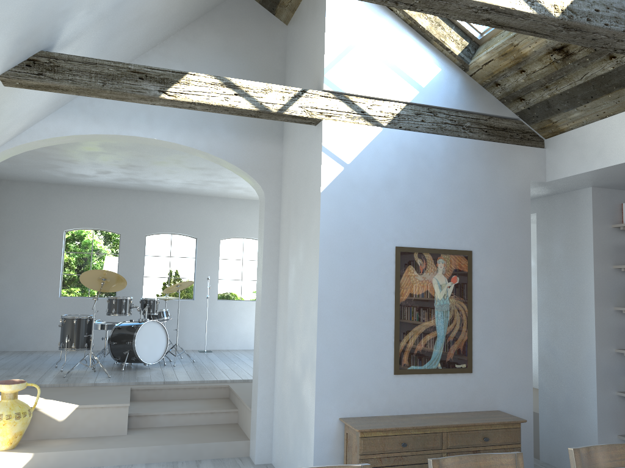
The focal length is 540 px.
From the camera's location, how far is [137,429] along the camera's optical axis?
19.0 ft

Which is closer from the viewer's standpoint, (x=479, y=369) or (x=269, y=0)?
(x=479, y=369)

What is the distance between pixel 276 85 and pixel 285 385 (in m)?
2.67

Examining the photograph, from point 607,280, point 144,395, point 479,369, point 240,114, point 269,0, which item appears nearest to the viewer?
point 240,114

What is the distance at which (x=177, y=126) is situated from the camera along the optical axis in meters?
5.30

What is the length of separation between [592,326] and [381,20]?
343cm

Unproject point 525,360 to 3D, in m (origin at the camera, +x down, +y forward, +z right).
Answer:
(1.12, 4.80, 1.89)

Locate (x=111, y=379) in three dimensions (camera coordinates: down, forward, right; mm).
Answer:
(1827, 6795, -2517)

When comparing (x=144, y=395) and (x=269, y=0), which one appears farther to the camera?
(x=144, y=395)

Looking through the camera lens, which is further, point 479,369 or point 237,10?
point 237,10

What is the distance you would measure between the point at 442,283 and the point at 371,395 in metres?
1.11

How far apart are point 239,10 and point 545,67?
10.1 feet

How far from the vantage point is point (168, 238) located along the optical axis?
10.3 metres

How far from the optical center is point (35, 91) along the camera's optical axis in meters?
4.31

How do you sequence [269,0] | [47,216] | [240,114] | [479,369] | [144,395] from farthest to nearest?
[47,216], [144,395], [269,0], [479,369], [240,114]

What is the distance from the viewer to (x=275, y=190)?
555 cm

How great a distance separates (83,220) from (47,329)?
1.99m

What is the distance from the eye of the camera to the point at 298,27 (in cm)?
532

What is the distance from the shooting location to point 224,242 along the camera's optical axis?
34.8ft

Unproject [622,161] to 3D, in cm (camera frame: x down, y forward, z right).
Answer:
(-57, 426, 244)

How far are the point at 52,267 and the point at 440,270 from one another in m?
7.51

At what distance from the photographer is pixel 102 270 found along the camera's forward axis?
726cm

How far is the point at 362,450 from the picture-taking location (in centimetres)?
391
